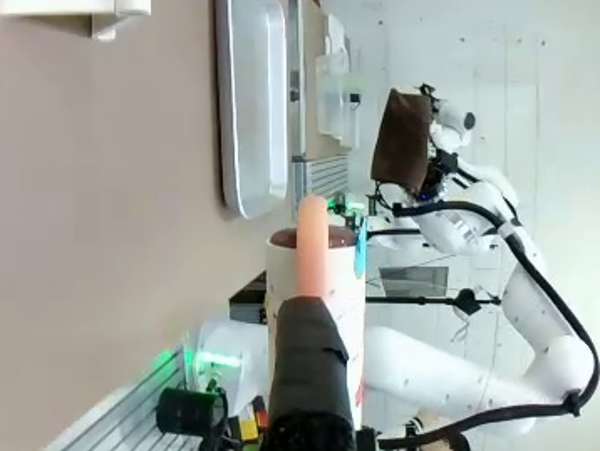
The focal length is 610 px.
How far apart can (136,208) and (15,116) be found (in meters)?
0.200

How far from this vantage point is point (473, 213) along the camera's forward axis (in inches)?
47.69

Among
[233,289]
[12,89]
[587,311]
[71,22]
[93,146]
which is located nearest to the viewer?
[12,89]

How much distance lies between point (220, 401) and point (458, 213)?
1.968ft

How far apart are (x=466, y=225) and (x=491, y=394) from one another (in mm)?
375

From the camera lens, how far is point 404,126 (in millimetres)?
1012

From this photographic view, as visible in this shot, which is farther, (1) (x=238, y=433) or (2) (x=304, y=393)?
(1) (x=238, y=433)

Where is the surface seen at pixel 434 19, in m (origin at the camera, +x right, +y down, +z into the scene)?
(0.825, -1.259, 3.515)

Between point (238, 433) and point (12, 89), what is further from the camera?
point (238, 433)

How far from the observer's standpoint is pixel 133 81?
57.7cm

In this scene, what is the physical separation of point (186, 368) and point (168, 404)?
8.8 cm

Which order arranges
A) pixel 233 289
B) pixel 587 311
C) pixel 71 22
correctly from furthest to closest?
pixel 587 311 → pixel 233 289 → pixel 71 22

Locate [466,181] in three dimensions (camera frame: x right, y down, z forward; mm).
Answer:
(342, -93, 1218)

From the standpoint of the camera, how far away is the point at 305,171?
2142 mm

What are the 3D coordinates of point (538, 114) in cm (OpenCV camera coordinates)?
(143.7, -68.3, 345.3)

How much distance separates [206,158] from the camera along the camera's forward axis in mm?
774

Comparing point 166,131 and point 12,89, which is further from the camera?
point 166,131

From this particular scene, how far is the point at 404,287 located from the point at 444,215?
1.875m

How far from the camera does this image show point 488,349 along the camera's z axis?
365.7 centimetres

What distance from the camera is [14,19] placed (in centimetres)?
39.4

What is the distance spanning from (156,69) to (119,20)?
14.6 centimetres

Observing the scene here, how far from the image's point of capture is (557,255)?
11.642ft

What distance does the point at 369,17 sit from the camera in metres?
3.601
